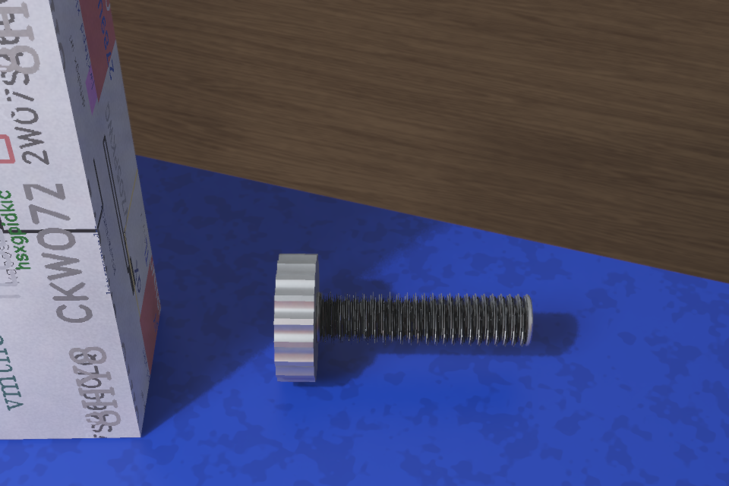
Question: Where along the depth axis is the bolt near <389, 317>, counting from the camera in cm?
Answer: Estimated at 32.0 centimeters.

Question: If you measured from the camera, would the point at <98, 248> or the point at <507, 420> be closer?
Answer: The point at <98, 248> is nearer.

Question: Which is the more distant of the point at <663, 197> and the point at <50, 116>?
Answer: Looks like the point at <663, 197>.

